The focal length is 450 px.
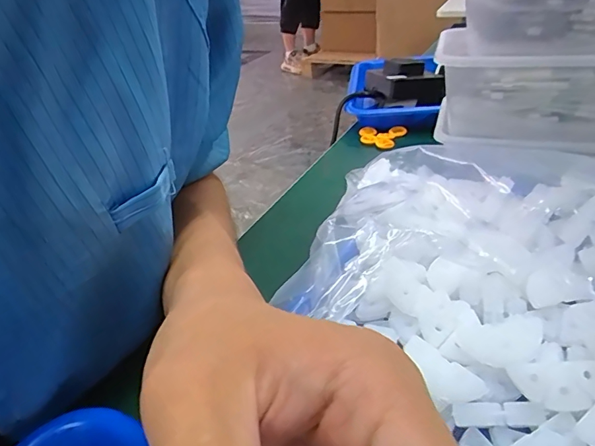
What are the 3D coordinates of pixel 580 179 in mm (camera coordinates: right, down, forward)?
(170, -26, 276)

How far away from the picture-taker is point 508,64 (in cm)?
29.8

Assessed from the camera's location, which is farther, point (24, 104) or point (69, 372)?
point (69, 372)

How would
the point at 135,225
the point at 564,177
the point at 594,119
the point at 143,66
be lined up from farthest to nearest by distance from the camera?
the point at 594,119 > the point at 564,177 > the point at 135,225 > the point at 143,66

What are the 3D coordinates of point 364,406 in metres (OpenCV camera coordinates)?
(0.015, 0.042, 0.102)

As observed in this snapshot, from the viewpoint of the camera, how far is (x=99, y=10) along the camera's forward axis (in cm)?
17.0

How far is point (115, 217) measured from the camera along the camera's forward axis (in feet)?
0.645

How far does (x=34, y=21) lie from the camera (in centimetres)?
15.8

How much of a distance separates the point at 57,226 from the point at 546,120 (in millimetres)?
307

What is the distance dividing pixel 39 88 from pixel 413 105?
0.419m

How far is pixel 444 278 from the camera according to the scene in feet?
0.822

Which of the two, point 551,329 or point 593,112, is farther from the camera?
point 593,112

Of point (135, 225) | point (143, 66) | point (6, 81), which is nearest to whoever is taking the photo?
point (6, 81)

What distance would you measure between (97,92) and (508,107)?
266 mm

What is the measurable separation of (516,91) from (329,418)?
27.8 centimetres

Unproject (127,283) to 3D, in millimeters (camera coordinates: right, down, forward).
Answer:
(-81, 29, 214)

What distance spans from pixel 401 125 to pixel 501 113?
19.5cm

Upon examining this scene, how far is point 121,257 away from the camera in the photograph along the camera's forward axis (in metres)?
0.206

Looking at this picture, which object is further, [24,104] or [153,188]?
[153,188]

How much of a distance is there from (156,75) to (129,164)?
0.131 ft

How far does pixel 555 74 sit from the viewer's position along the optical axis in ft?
0.967

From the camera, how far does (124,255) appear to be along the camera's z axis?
207 millimetres

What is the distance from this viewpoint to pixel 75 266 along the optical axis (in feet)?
0.621
